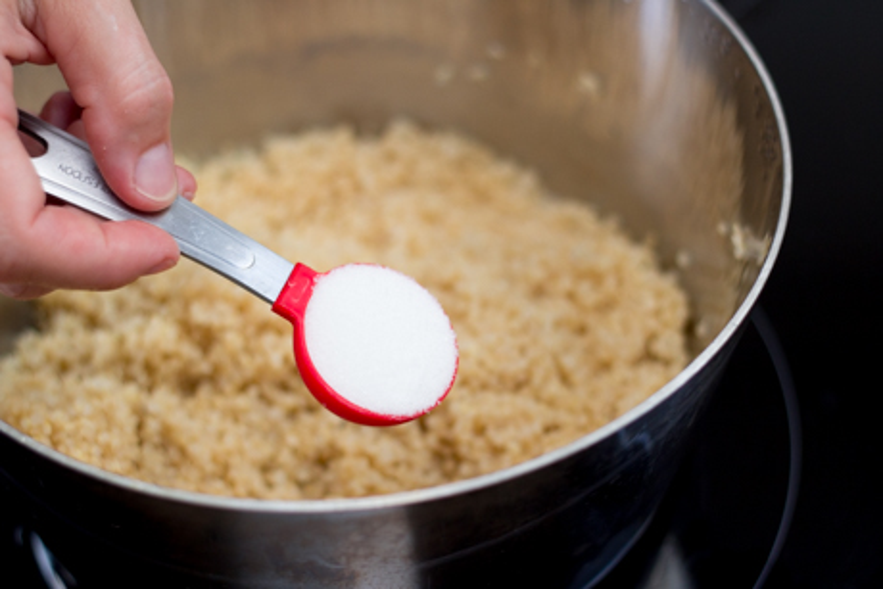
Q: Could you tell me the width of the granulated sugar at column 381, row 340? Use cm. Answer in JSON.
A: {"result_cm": 4.3}
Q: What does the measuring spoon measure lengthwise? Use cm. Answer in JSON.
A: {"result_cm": 12.2}
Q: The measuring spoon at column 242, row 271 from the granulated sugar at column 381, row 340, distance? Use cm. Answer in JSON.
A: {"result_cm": 3.8}
